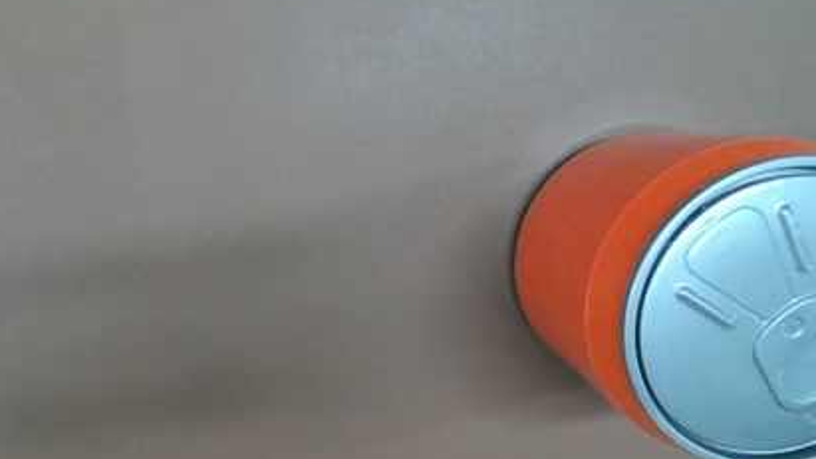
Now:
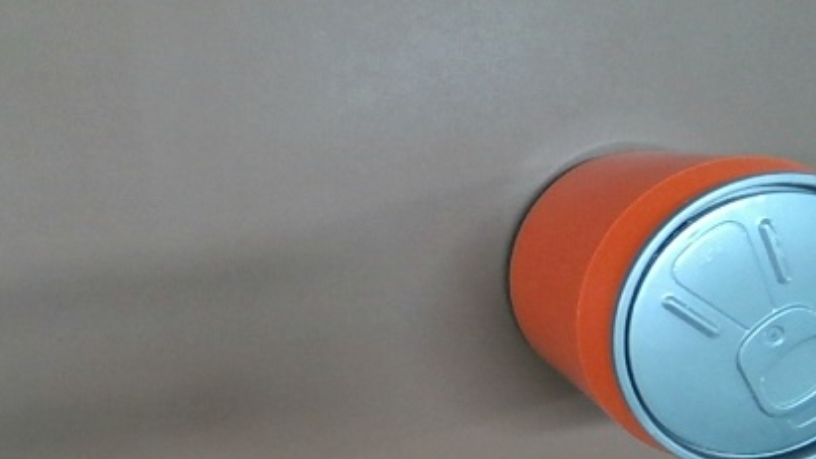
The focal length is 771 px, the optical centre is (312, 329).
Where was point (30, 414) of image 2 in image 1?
[24, 409]
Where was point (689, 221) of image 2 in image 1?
[704, 207]
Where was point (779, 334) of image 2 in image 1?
[798, 326]
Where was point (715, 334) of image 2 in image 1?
[731, 326]
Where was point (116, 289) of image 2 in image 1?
[109, 280]
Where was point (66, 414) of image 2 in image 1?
[61, 409]
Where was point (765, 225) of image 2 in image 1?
[784, 211]
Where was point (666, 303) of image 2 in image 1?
[679, 293]
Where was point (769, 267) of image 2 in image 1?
[788, 255]
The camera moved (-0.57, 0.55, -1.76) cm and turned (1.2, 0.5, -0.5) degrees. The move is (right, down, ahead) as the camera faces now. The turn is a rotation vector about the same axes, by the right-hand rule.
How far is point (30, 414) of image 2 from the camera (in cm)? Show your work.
Same point in image 1: (24, 409)
Lens distortion: small
Corrected for the turn = (24, 409) rotated by (-1.2, -0.5, 0.5) degrees = (15, 423)
Parallax in x = 15 - 30 = -15 px
Pixels from centre = 15 - 312 = -297 px
Depth = (focal length * move right - pixels from centre * move ahead) / parallax = (771 * (-0.57) - (-297) * (-1.76)) / (-15) = (-439.47 - 522.72) / (-15) = -962.19 / (-15) = 64.1 cm
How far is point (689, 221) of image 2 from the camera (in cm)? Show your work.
Same point in image 1: (704, 207)
Lens distortion: small
Corrected for the turn = (704, 207) rotated by (-1.2, -0.5, 0.5) degrees = (695, 227)
Parallax in x = 695 - 689 = 6 px, too small to triangulate
Depth: about 39.2 cm
